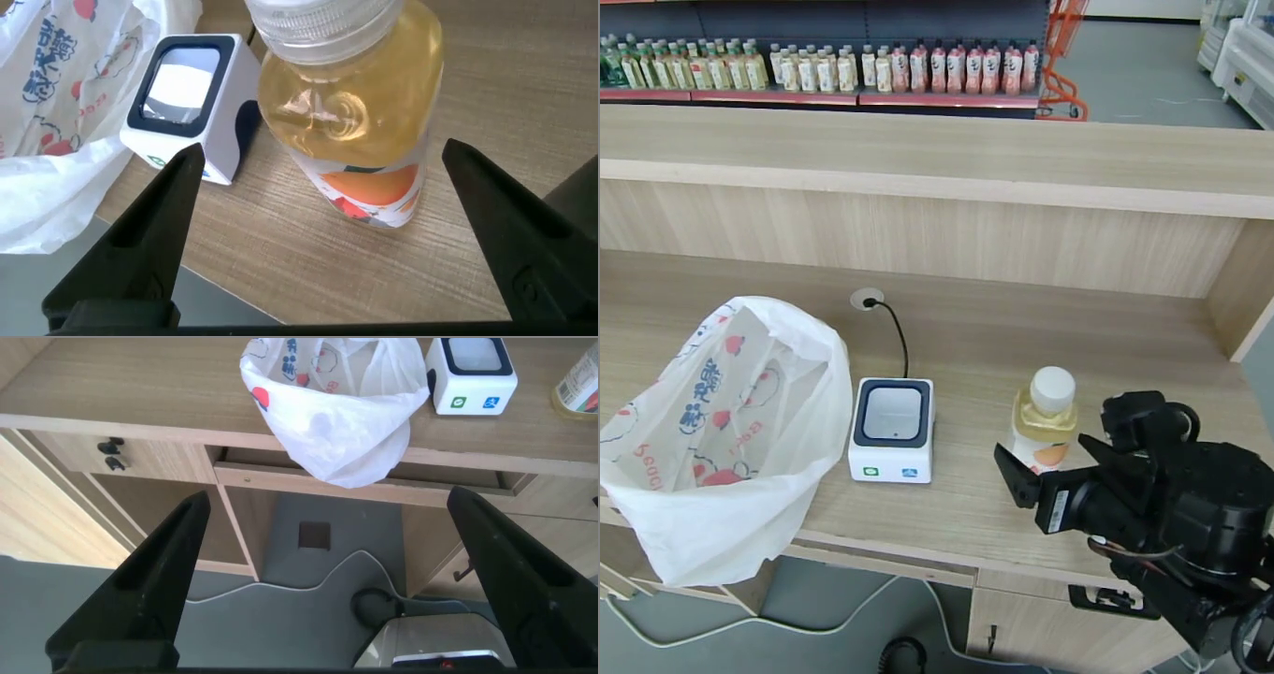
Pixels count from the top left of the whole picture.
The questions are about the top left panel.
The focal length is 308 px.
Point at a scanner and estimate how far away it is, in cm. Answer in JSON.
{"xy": [187, 94], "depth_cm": 24.3}
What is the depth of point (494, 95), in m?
0.231
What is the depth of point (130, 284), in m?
0.067
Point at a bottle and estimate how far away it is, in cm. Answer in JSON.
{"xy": [350, 102], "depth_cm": 8.9}
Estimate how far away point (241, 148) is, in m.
0.263
